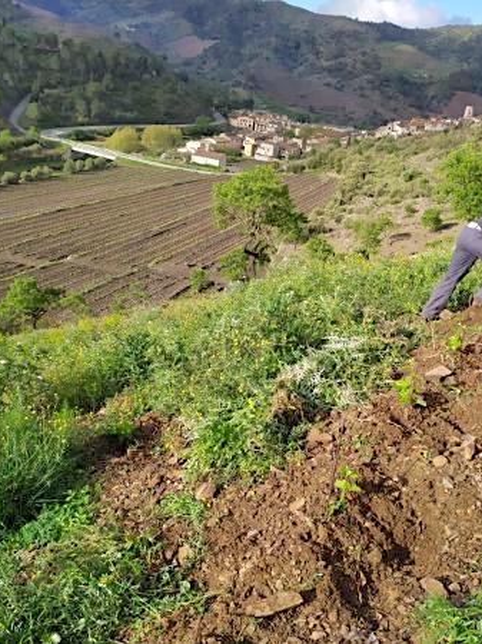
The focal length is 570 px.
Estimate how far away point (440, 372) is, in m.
4.60
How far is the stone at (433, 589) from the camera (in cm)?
287.7
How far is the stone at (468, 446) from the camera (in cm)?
374.0
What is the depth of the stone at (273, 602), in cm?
278.1
